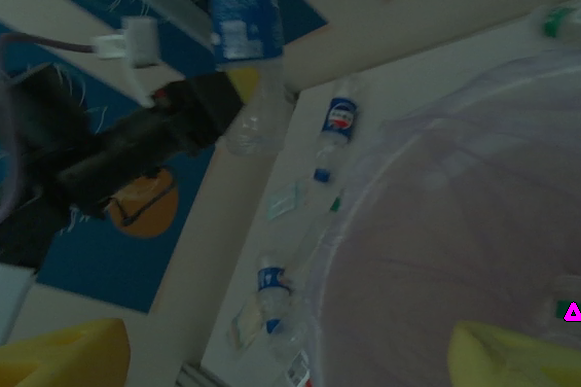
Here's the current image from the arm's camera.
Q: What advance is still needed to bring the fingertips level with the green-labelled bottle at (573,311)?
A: roughly 22.5 cm
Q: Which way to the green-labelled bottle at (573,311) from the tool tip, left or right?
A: right
